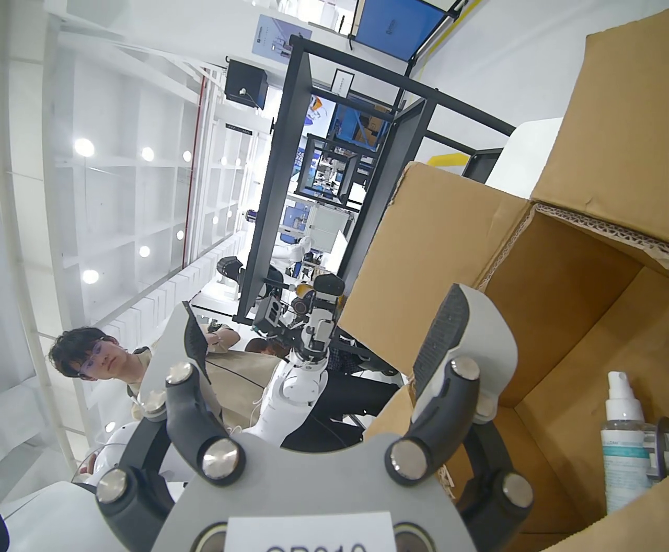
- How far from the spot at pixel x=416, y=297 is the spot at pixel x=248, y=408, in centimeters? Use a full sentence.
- The estimated distance from the spot at pixel x=416, y=297 to the spot at pixel x=248, y=408 is 87.4 cm.
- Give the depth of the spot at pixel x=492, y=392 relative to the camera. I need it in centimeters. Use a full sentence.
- From the lens, the spot at pixel x=492, y=392 is about 7.1 cm away.
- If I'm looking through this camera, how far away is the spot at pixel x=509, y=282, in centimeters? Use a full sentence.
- The estimated depth of the spot at pixel x=509, y=282 from the camera is 20.7 cm.
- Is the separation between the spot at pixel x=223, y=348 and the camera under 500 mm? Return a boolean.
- false
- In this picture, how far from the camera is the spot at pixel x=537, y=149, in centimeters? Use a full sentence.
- From where the picture was taken, the spot at pixel x=537, y=149 is about 39.8 cm away.
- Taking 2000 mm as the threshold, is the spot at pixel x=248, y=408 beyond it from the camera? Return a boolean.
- false
